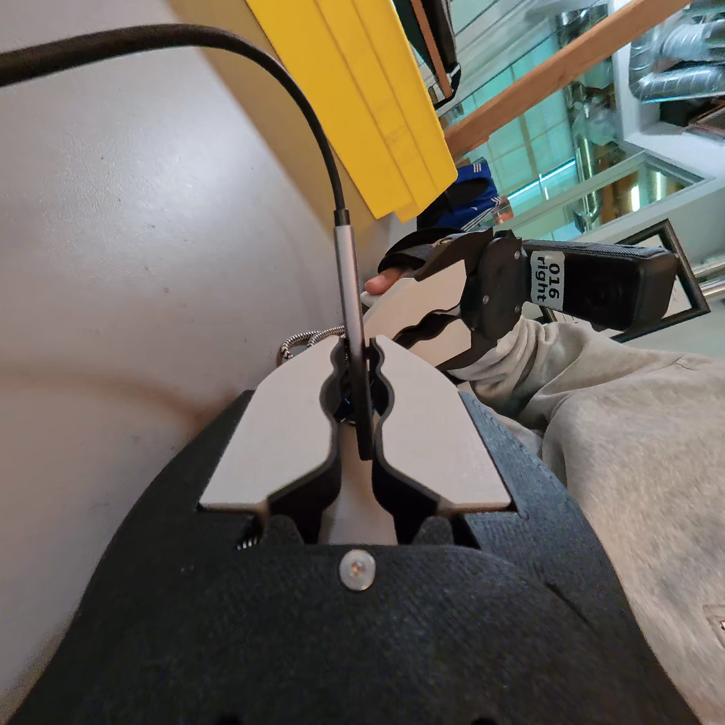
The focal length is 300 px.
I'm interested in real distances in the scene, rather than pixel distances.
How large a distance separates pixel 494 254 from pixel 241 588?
21.5 centimetres

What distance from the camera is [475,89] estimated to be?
4724 mm

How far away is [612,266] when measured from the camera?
165 millimetres

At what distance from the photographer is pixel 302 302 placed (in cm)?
18.7

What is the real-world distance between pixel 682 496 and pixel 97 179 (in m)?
0.414

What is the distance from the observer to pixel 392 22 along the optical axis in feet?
0.818

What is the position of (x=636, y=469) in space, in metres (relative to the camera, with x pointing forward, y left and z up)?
(0.257, -0.232, -0.091)

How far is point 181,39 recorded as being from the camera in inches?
3.02

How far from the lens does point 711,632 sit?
204mm

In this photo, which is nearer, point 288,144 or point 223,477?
point 223,477

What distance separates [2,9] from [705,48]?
400.9 centimetres

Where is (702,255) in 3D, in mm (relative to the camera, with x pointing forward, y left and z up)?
(2584, -2892, 910)

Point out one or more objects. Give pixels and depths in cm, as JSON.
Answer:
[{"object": "hub", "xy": [349, 290], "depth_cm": 12.4}, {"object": "grey sleeve", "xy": [608, 431], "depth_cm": 28.7}, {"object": "yellow bin", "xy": [372, 98], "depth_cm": 28.7}]

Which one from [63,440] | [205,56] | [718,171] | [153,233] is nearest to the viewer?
[63,440]

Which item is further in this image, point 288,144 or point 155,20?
point 288,144

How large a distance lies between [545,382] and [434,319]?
266 mm

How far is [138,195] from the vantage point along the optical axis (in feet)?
0.385

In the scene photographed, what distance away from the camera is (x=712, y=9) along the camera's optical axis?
1.906 metres
